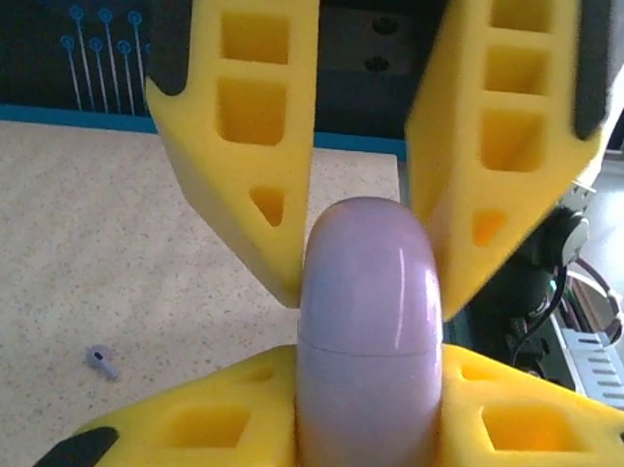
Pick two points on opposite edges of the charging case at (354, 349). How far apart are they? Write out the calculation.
Actual span: about 1.9 cm
Edge pixels: (298, 348), (441, 352)
Span in pixels = sqrt((441 - 298)^2 + (352 - 348)^2) = 143 px
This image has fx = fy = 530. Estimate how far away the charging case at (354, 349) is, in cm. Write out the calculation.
Depth = focal length * actual span / span in pixels = 530 * 1.9 / 143 = 7.0 cm
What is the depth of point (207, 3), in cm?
8.1
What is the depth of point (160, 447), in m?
0.060
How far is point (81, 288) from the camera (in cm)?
43.8
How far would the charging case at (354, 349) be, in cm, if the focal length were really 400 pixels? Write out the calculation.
Depth = focal length * actual span / span in pixels = 400 * 1.9 / 143 = 5.3 cm
